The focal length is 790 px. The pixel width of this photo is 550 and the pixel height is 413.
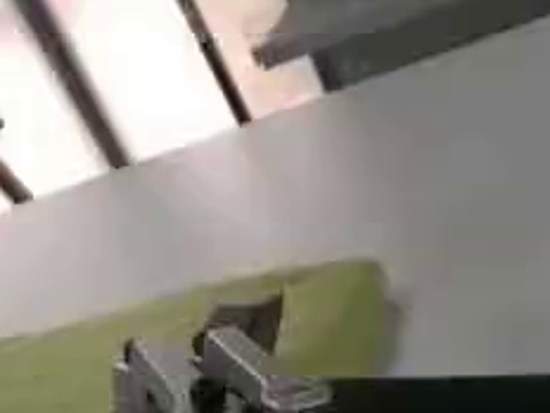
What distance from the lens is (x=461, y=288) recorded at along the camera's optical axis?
12.78 inches

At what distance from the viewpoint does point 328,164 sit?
51.2 cm

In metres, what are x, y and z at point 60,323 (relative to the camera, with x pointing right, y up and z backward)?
(-0.120, -0.066, -0.488)

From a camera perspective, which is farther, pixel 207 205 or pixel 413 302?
pixel 207 205

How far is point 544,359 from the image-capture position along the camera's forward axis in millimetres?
265

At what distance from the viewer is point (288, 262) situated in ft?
1.38

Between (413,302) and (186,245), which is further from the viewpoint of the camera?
(186,245)

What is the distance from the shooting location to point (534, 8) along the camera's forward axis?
1.39 m

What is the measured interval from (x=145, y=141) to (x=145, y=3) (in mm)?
362

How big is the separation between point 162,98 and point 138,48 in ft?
0.44

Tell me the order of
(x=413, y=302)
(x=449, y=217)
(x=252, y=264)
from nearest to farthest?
(x=413, y=302)
(x=449, y=217)
(x=252, y=264)

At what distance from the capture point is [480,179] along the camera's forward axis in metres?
0.40

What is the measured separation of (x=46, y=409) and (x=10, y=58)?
181.3cm

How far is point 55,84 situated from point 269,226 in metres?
1.67

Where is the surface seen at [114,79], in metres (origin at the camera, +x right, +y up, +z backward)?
(-0.381, 0.313, -2.003)

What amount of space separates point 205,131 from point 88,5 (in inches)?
15.65

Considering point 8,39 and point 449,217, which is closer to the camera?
point 449,217

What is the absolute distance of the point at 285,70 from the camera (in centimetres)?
181.4

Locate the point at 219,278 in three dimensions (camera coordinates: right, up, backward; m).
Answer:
(-0.028, -0.038, -0.443)

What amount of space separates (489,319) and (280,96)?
1562mm

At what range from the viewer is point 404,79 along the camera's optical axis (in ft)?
1.93

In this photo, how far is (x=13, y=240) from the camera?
67.7 cm

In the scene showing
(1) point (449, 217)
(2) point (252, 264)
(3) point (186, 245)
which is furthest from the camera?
(3) point (186, 245)
